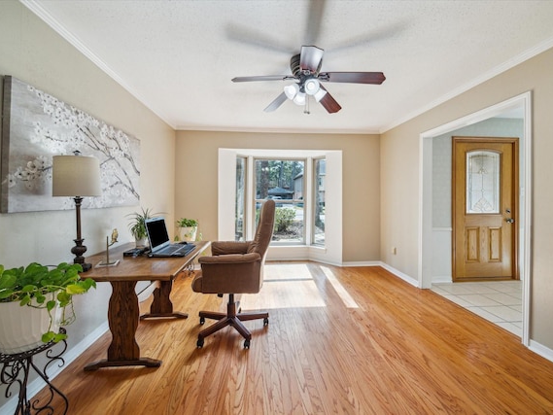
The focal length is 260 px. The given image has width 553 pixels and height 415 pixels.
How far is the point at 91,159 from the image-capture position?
1685 mm

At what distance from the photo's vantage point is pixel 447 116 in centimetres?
306

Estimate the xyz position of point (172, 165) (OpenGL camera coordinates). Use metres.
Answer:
(-1.70, 0.68, -4.32)

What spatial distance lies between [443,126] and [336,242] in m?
2.45

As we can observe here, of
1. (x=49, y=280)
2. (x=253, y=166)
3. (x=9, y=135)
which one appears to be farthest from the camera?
(x=253, y=166)

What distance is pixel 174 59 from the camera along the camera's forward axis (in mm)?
2310

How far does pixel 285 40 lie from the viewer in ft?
6.58

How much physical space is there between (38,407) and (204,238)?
3.02 m

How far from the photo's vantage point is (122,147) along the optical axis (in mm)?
2627

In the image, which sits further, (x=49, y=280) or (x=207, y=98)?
(x=207, y=98)

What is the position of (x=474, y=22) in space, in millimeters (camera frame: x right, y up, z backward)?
(1368, 1272, -1813)

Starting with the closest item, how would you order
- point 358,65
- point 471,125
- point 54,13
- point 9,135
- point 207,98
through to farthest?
1. point 9,135
2. point 54,13
3. point 358,65
4. point 207,98
5. point 471,125

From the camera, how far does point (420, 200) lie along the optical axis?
3.55 meters

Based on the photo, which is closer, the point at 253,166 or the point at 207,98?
the point at 207,98

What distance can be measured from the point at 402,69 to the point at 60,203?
304 cm

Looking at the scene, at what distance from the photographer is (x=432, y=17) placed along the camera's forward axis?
177 cm

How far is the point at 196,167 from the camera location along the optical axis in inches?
177

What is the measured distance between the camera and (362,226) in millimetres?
4699

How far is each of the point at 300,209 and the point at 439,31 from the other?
12.3 feet

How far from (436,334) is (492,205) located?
259cm

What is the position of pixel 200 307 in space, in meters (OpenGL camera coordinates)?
(-0.84, -1.11, -2.92)

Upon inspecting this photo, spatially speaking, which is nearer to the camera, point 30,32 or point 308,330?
point 30,32

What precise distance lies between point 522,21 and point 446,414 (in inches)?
101
